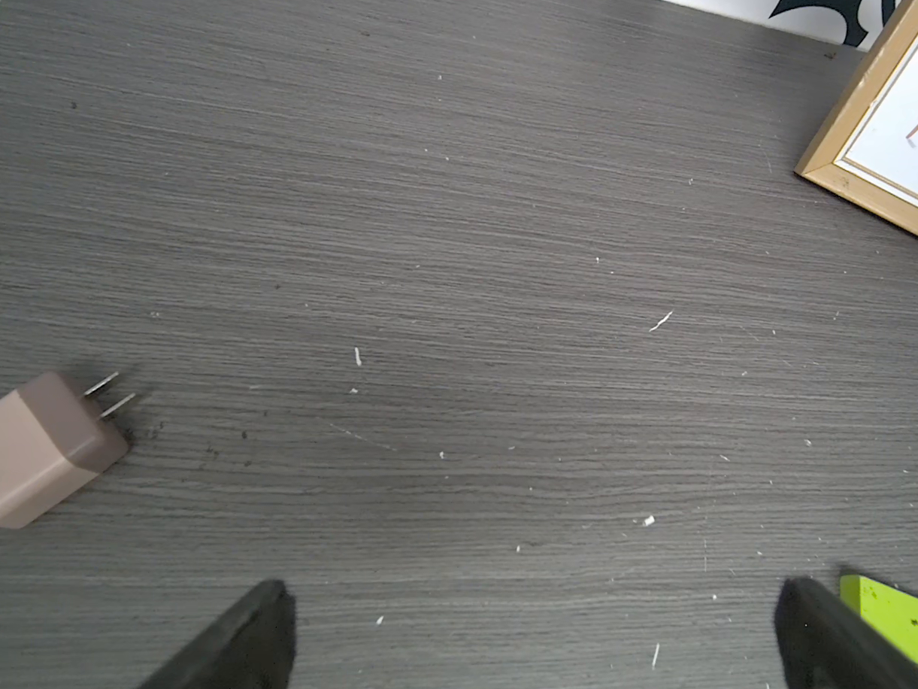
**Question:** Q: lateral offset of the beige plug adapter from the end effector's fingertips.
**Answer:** Maybe 19.3 cm left.

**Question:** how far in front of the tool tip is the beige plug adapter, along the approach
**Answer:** Around 9.7 cm to go.

